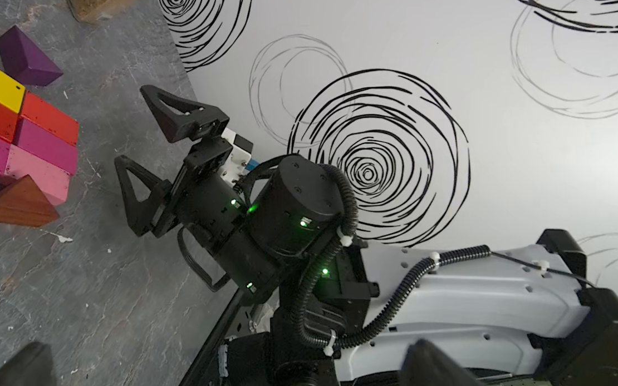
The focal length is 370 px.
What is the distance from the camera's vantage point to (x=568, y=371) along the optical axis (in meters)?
0.412

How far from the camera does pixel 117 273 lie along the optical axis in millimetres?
359

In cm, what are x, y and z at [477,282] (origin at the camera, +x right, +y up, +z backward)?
(13.6, -6.7, -37.0)

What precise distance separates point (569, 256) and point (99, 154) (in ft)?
1.506

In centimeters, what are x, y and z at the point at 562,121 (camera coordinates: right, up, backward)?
(38.7, 11.3, -68.7)

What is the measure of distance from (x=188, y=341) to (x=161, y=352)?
2.07 inches

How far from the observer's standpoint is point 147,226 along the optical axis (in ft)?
1.178

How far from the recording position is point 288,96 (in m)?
0.718

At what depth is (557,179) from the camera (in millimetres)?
709

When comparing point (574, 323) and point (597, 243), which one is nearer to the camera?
point (574, 323)

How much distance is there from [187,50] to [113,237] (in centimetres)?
47.5

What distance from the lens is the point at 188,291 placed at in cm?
47.4

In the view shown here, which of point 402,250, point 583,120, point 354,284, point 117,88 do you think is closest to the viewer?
point 354,284

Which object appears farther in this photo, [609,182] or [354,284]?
[609,182]

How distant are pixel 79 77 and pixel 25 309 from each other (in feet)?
0.809

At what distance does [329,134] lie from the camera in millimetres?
726

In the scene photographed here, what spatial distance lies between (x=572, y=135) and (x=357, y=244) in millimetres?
496

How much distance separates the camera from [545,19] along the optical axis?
2.139 feet

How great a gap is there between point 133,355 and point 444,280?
293 millimetres

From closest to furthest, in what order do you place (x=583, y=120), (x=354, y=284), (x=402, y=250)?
1. (x=354, y=284)
2. (x=402, y=250)
3. (x=583, y=120)

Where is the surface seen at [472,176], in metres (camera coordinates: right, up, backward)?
(0.267, 0.033, -0.721)

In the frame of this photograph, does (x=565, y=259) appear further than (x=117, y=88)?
No

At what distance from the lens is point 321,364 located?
43.4 cm
